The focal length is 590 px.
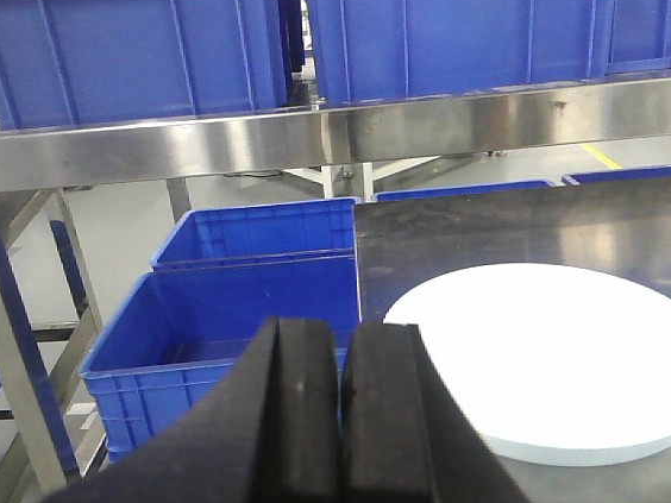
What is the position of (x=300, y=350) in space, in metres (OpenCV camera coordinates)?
(-0.006, 0.018, 0.106)

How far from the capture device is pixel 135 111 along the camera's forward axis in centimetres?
65.4

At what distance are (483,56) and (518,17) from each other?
0.05 meters

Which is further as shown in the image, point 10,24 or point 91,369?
point 91,369

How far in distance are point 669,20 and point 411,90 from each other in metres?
0.35

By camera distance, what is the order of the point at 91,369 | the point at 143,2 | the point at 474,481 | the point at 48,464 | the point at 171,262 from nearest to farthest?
the point at 474,481, the point at 143,2, the point at 48,464, the point at 91,369, the point at 171,262

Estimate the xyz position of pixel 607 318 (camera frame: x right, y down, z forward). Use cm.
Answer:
(17.2, 4.2, 38.1)

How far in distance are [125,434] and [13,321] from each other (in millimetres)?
256

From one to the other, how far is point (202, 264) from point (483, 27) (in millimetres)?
725

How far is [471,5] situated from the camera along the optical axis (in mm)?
627

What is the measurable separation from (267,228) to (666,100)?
985 millimetres

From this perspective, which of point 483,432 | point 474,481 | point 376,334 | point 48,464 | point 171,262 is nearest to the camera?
point 474,481

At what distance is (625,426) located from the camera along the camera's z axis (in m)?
0.28

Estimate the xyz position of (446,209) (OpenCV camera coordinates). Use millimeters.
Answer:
(114, -43, 604)

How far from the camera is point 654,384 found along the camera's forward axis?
317mm

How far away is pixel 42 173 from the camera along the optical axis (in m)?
0.63

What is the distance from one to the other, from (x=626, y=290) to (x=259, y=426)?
1.206ft

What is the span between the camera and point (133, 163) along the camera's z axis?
624mm

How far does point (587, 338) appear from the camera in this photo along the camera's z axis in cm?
37.0

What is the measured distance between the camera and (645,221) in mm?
531

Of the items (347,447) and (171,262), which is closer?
(347,447)

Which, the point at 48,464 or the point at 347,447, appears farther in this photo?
the point at 48,464

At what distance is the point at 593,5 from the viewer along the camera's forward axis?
626 mm
